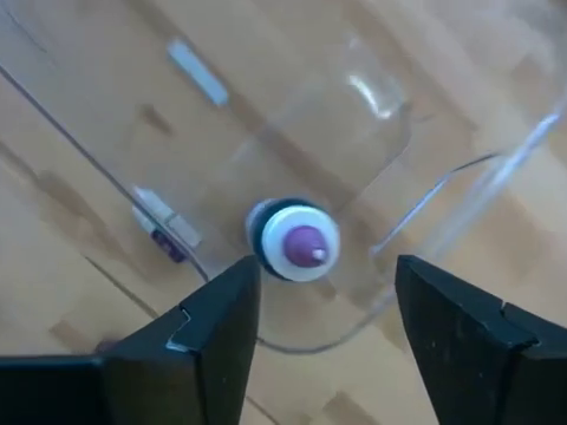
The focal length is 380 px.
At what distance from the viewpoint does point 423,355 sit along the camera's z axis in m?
0.089

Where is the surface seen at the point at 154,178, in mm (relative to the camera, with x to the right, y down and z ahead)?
(-76, -20, 230)

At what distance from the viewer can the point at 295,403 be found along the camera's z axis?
0.799ft

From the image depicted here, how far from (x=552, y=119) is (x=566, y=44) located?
57 mm

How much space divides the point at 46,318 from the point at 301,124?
18.6cm

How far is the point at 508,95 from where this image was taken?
10.37 inches

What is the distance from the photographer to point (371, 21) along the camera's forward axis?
0.248 metres

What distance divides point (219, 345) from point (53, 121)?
209 millimetres

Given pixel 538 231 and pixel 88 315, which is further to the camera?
pixel 538 231

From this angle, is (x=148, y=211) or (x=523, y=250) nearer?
(x=148, y=211)

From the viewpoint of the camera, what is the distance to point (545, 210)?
26.9 centimetres

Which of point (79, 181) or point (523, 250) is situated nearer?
point (79, 181)

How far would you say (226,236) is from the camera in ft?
0.776

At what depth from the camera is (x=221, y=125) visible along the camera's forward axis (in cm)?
23.5

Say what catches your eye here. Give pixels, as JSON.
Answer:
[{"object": "clear tray", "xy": [443, 141]}, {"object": "purple-capped bottle", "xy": [295, 240]}]

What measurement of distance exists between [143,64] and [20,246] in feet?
0.407

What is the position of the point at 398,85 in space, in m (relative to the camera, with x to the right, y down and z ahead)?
(0.076, -0.084, 0.251)

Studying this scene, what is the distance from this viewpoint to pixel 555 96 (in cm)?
26.9
